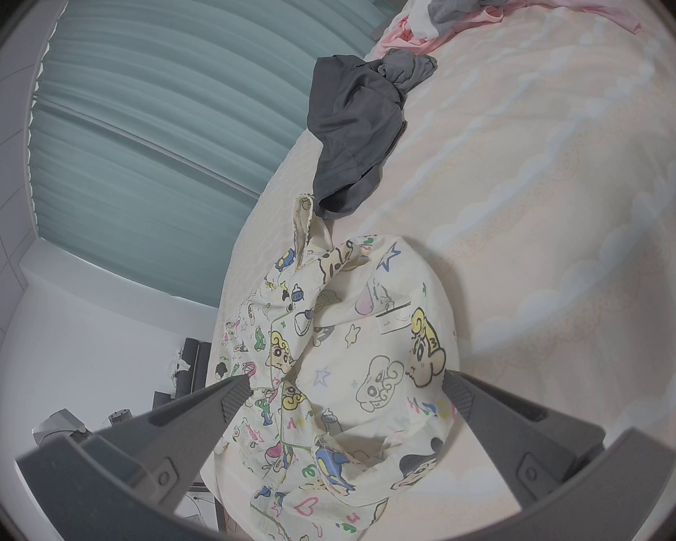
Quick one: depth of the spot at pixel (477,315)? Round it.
11 centimeters.
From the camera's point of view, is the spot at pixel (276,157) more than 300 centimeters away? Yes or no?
No.
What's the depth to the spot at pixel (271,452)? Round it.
20 centimeters.
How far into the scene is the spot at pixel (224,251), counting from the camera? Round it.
179 centimeters.
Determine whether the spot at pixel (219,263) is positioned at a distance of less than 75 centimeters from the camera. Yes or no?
No.
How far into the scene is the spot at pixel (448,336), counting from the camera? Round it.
10 centimeters.
